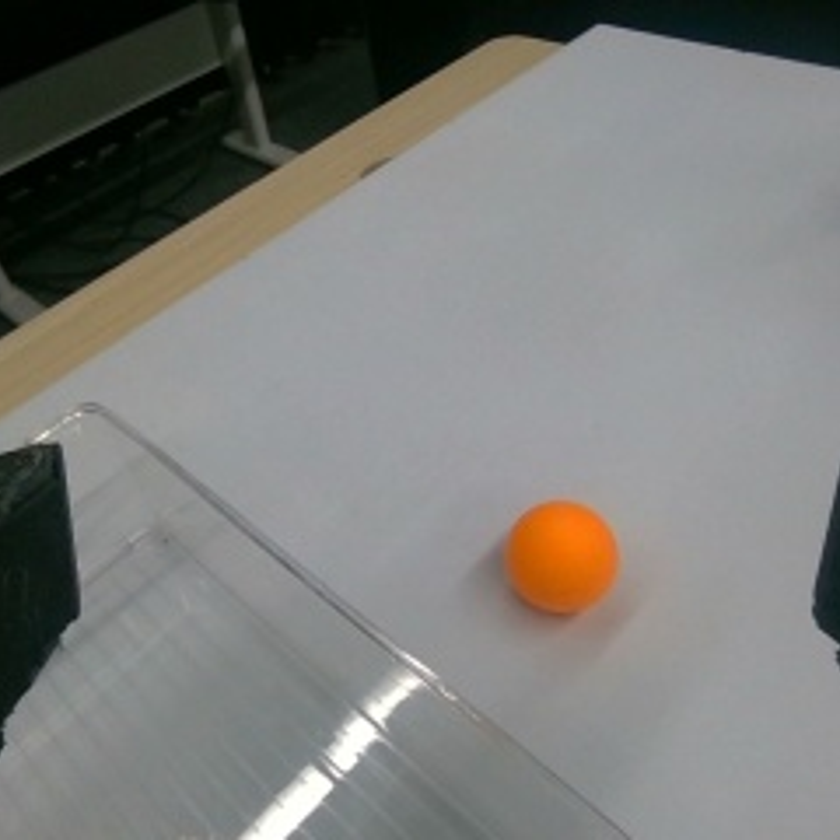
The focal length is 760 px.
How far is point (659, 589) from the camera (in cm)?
28.4
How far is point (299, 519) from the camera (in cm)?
32.7
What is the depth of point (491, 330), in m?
0.394
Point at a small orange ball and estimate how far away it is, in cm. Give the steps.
Pixel: (565, 558)
Endpoints: (560, 502), (560, 617)
Size in the image = 617 − 502 = 115 px
Actual size ≈ 4.0 cm
Distance from the camera = focal length × actual size ÷ size in the image = 760 × 4.0 ÷ 115 = 26.4 cm
